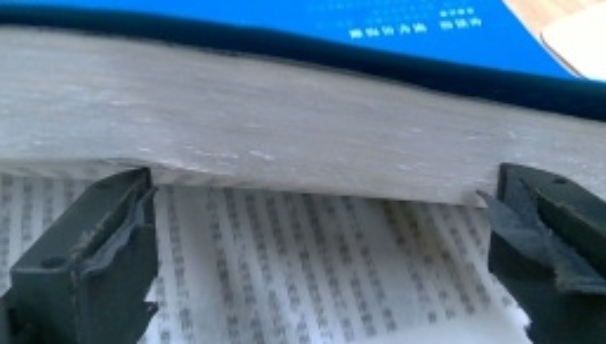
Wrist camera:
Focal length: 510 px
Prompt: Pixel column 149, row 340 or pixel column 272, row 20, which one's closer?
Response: pixel column 149, row 340

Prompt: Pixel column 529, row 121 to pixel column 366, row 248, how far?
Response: 9.4 centimeters

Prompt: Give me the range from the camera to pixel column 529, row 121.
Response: 10.3 centimeters

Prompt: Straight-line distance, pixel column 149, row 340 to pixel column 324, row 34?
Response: 12.4 centimeters

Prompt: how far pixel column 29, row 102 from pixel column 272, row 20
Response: 12.2 centimeters

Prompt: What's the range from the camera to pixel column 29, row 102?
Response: 8.9 centimeters

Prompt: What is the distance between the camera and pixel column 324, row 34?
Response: 19.4 centimeters

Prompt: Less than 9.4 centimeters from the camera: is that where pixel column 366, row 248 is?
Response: no

